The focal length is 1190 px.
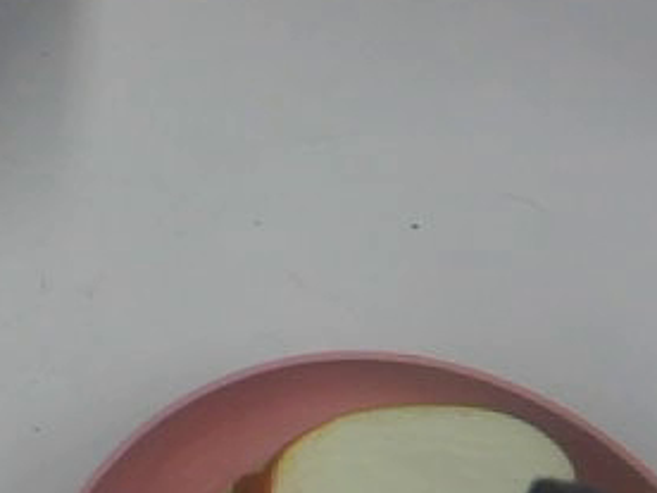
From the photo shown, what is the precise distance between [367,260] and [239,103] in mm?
98

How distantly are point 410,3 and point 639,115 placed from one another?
11.4 cm

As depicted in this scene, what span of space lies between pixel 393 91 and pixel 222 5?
92 millimetres

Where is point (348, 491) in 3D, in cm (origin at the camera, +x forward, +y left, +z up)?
(33.9, -0.6, -6.9)

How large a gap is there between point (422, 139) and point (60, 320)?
17.6 cm

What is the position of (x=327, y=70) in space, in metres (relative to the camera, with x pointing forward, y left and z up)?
(0.530, 0.001, 0.078)

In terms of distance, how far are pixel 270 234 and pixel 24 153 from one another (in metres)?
0.107

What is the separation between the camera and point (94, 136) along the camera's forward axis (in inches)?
19.24

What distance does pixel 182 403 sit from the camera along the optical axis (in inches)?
14.63

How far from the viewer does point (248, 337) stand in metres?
0.433

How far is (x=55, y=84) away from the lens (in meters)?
0.505

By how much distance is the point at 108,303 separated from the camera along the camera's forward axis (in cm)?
43.4

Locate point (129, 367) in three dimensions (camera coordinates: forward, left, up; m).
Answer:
(0.417, 0.070, -0.043)

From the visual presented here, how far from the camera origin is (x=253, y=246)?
18.16 inches

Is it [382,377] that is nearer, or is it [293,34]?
[382,377]

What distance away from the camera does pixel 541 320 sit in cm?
45.5

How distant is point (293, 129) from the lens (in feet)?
1.655

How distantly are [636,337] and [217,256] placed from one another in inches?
6.16

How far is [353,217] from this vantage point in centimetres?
47.6
